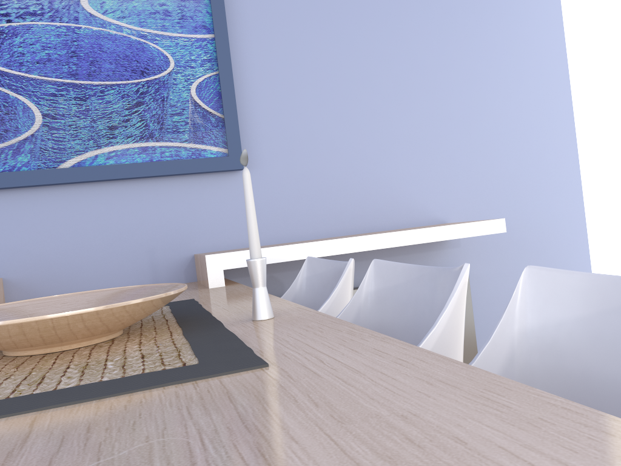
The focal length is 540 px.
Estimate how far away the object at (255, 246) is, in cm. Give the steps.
Edges: (246, 149), (263, 319)
Physical span ≈ 34.7 cm
Span in pixels = √((263 − 246)² + (319 − 149)²) = 171 px
Depth = focal length × physical span / span in pixels = 540 × 34.7 / 171 = 109.6 cm
